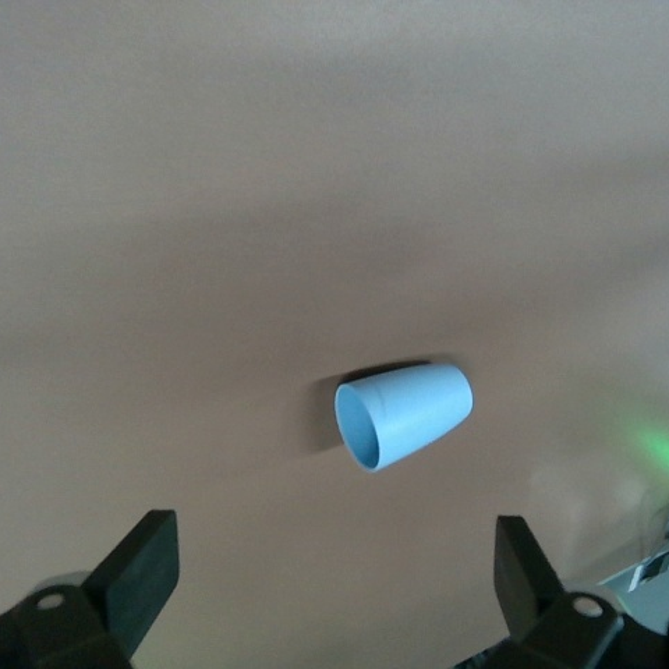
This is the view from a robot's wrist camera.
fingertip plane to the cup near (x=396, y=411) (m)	0.271
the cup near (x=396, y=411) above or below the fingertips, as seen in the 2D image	above
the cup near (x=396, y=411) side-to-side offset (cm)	right: 3.0
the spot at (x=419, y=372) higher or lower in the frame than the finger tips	higher
